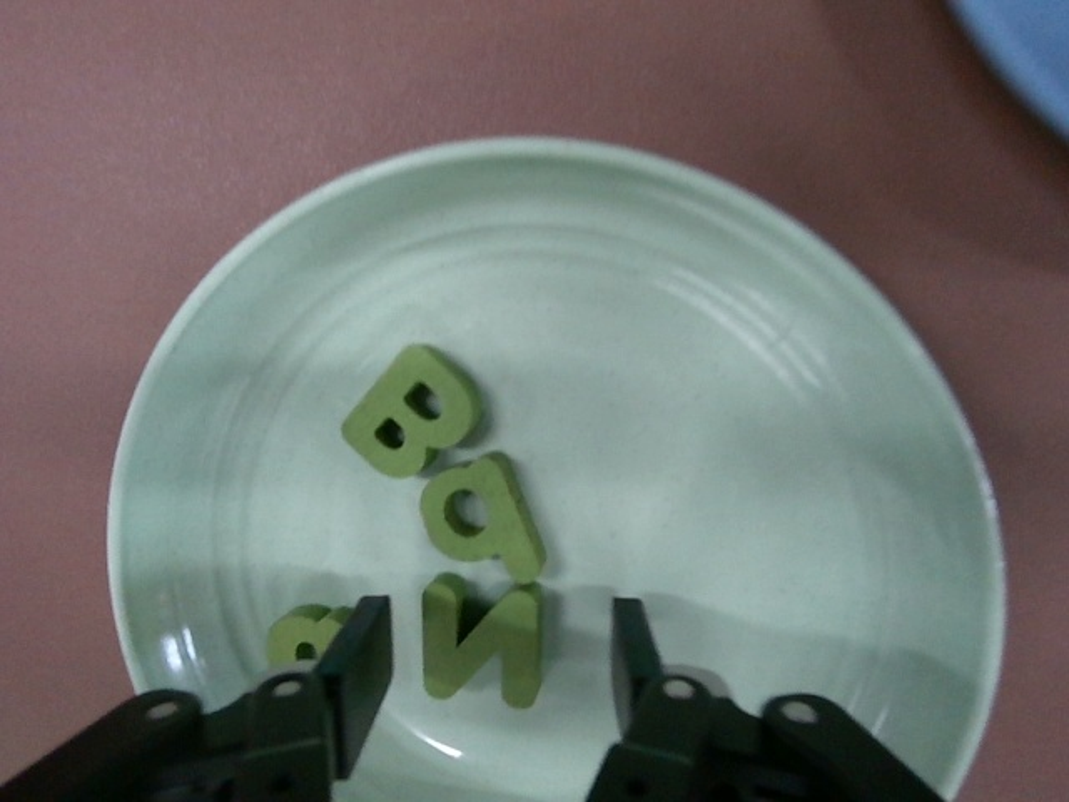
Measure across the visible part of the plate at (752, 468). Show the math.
Real size: about 18.4 cm
Edges: (114, 476), (981, 462)
Size in pixels = sqrt((981 - 114)^2 + (476 - 462)^2) = 867 px
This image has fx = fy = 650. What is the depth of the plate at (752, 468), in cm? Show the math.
Distance = focal length * real size / size in pixels = 650 * 18.4 / 867 = 13.8 cm
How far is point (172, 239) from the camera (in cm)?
16.9
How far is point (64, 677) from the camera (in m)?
0.196
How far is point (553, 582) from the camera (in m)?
0.162
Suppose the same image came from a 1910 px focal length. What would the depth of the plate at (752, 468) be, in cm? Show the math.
Distance = focal length * real size / size in pixels = 1910 * 18.4 / 867 = 40.5 cm
